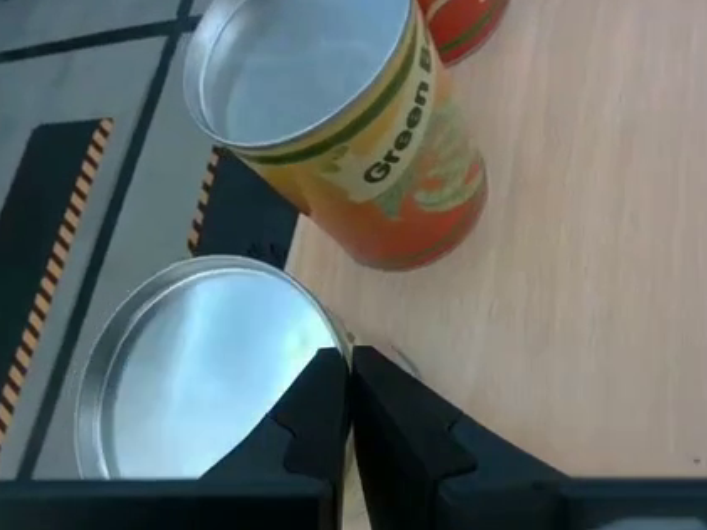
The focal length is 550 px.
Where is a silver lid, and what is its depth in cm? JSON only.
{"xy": [217, 331], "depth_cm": 12.3}
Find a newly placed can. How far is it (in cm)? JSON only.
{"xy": [318, 81], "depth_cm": 13.6}
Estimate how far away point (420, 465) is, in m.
0.064
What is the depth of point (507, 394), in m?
0.180
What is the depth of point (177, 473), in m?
0.118
